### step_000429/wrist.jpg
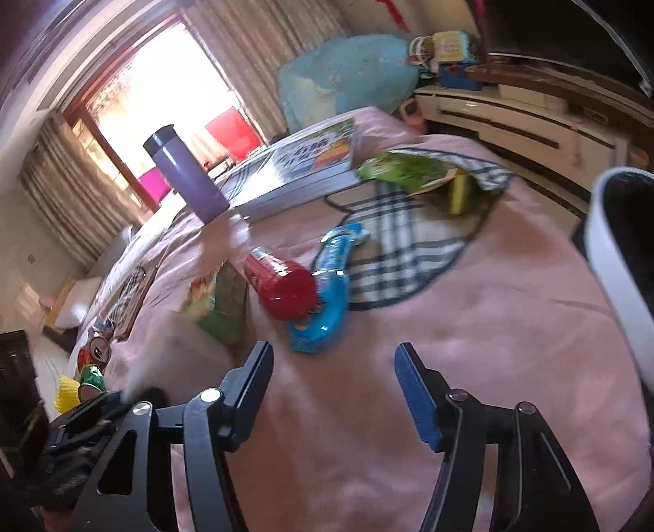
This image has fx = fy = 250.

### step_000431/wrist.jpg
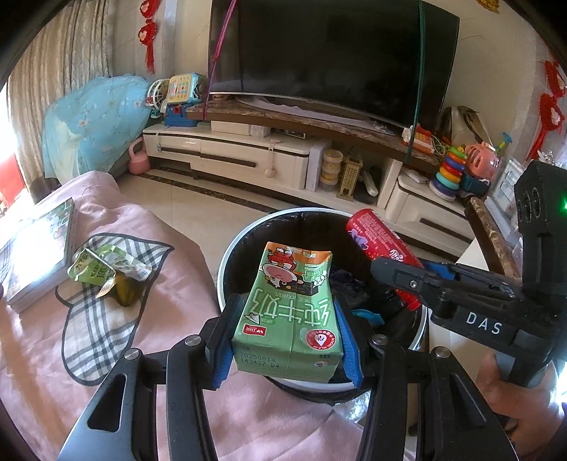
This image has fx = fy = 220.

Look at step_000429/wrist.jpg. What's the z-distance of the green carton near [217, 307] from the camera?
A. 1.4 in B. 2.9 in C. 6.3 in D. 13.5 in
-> C.
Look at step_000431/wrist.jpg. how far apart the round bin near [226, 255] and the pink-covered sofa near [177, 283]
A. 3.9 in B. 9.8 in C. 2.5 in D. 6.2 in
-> C.
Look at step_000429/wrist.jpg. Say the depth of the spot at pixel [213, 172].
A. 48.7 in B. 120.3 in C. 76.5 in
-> B.
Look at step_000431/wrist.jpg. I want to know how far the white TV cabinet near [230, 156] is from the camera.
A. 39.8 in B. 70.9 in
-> A.
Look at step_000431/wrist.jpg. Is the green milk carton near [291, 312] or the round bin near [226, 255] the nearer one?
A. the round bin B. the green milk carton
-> B.
